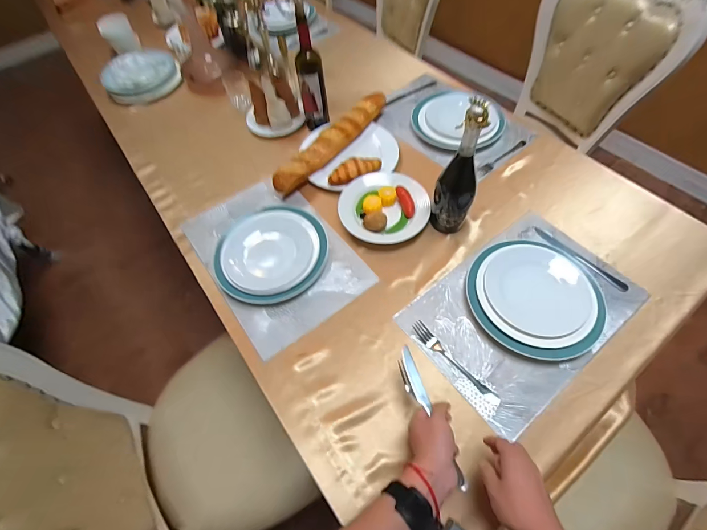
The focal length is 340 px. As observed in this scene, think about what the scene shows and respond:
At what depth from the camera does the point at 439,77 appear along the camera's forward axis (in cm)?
117.8

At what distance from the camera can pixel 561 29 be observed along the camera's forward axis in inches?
48.00

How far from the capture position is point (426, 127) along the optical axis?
39.56 inches

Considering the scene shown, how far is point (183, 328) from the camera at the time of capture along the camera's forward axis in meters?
1.760

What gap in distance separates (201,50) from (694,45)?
1514 millimetres

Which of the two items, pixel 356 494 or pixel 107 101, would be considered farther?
pixel 107 101

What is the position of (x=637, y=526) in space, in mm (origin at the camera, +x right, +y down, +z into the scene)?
(732, 675, 864)

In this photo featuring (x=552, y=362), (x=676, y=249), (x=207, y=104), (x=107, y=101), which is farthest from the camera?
(x=107, y=101)

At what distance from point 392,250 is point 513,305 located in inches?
11.33

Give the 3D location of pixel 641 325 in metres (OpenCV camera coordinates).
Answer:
(0.584, 0.122, 0.679)

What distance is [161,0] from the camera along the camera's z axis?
5.018 ft

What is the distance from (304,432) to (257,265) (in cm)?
36.9

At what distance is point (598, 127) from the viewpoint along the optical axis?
126.1 cm

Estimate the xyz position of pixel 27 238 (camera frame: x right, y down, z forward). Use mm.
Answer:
(-1710, -139, 1761)

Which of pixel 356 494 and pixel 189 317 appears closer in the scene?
pixel 356 494

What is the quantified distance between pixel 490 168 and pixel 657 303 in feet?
1.605

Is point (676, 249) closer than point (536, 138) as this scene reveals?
Yes

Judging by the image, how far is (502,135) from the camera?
3.238ft

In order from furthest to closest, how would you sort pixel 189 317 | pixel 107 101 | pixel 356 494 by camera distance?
1. pixel 189 317
2. pixel 107 101
3. pixel 356 494

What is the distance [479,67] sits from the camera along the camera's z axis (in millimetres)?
1840

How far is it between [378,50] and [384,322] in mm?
1086

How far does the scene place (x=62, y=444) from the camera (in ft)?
2.125

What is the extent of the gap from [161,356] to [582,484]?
1791 millimetres
